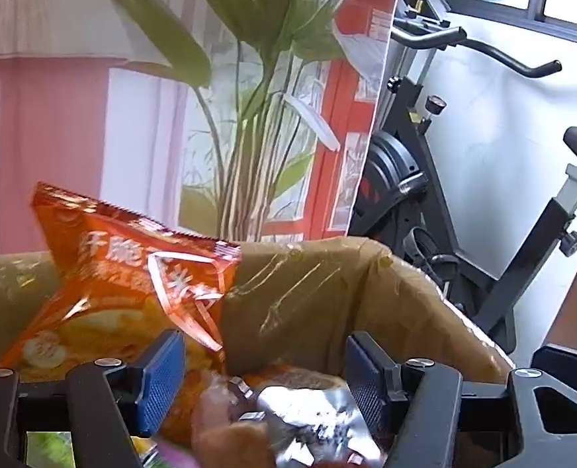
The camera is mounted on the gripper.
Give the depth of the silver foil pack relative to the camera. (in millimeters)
219
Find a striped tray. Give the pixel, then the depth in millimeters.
not in frame
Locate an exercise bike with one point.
x=532, y=252
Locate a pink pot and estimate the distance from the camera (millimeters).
not visible
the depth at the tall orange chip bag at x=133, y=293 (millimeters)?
221
